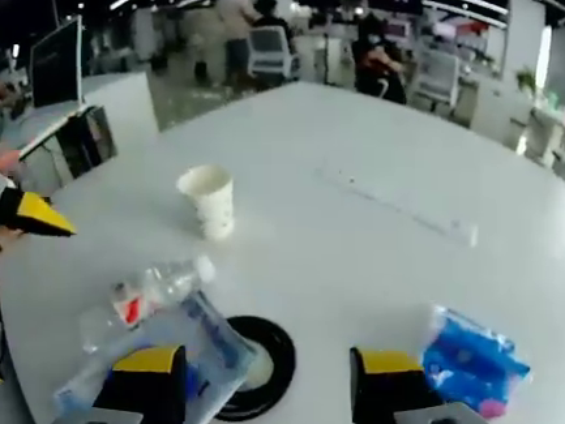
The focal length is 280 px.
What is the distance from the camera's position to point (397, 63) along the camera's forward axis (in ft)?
6.453

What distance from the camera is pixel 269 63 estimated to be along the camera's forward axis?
2.548 m

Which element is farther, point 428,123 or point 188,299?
point 428,123

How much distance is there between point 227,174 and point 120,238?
0.199 m

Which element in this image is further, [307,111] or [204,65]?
[204,65]

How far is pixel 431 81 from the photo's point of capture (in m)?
2.345

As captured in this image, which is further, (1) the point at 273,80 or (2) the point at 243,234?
(1) the point at 273,80

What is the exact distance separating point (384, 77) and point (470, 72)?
111.2 cm

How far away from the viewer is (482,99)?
2093 mm

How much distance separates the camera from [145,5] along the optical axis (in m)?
3.206

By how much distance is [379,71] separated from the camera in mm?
1991

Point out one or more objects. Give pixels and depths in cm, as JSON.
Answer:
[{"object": "smooth white desk", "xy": [363, 234], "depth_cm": 38.1}]

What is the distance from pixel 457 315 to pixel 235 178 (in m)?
0.415

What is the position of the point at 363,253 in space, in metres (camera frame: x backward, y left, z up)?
(-0.351, -0.107, -0.054)

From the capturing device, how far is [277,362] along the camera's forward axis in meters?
0.237

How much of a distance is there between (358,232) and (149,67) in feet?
16.331

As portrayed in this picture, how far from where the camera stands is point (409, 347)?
24.6 centimetres

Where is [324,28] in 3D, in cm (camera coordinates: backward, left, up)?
(-285.0, -54.8, 227.1)
